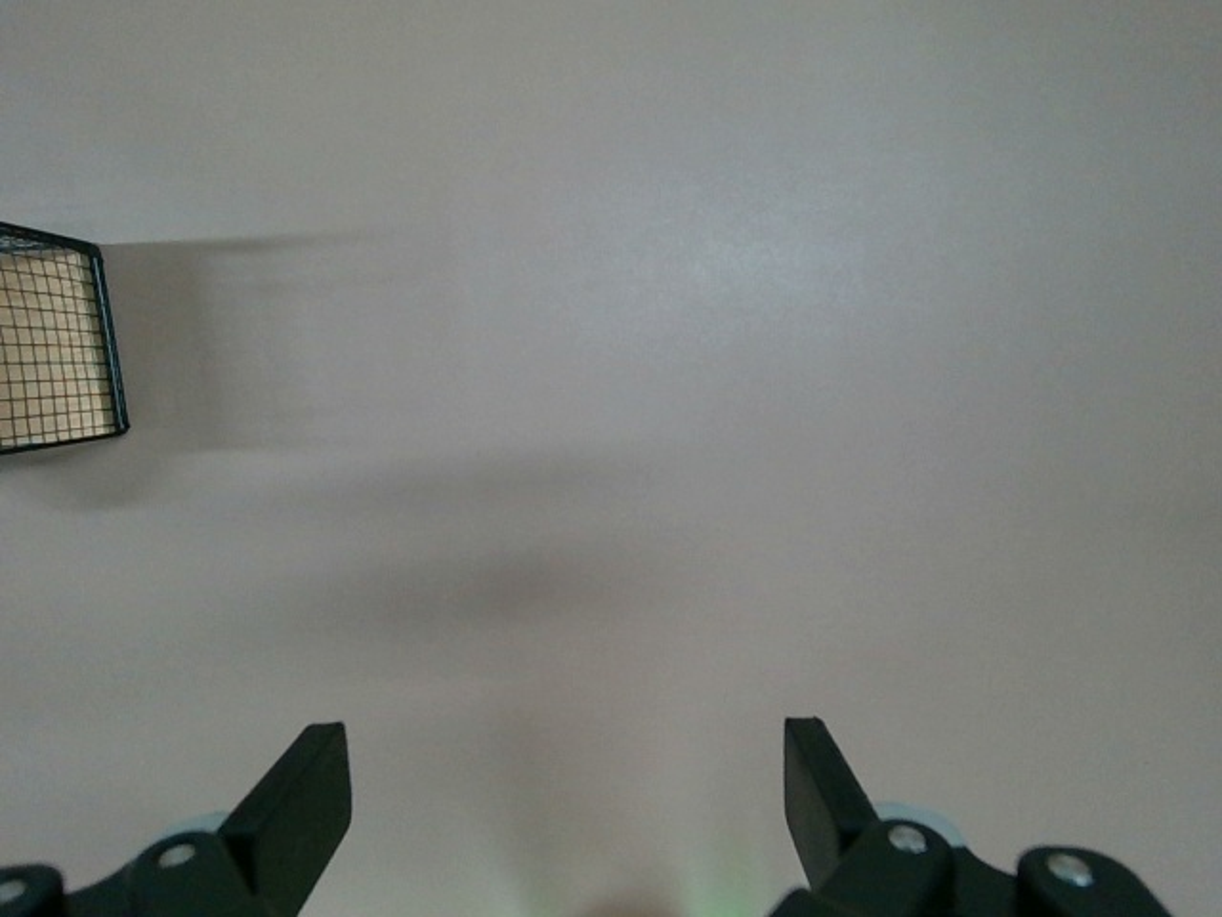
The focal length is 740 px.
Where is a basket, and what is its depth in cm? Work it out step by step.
Position in the image: (60, 342)
Edge pixels: (64, 237), (64, 444)
Apparent size = 444 - 237 = 207 px
True size ~ 16.5 cm
Depth = focal length * true size / apparent size = 740 * 16.5 / 207 = 59.0 cm
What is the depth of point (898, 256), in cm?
59.8
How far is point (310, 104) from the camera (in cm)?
58.5
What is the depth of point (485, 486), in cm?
63.1
